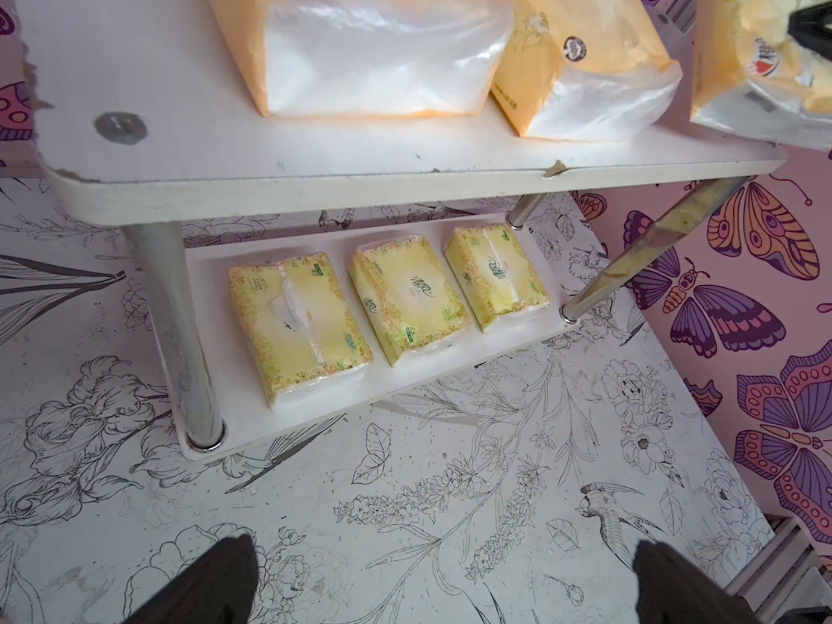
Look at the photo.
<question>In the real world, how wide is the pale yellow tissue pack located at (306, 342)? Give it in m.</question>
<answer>0.091</answer>
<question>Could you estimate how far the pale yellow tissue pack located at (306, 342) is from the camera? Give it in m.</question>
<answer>0.354</answer>
